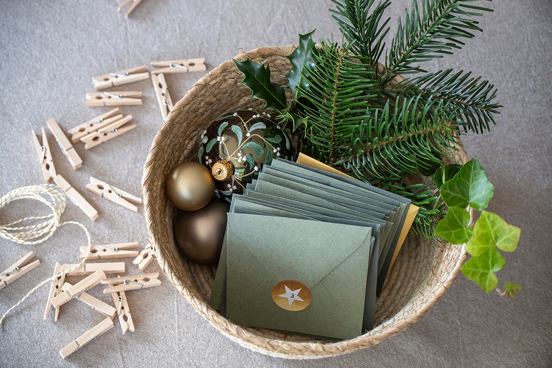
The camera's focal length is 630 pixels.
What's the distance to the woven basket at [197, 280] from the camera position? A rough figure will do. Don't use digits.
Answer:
seventy-five centimetres
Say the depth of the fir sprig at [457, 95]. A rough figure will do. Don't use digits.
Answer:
sixty-eight centimetres
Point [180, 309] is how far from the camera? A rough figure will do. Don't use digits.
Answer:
eighty centimetres
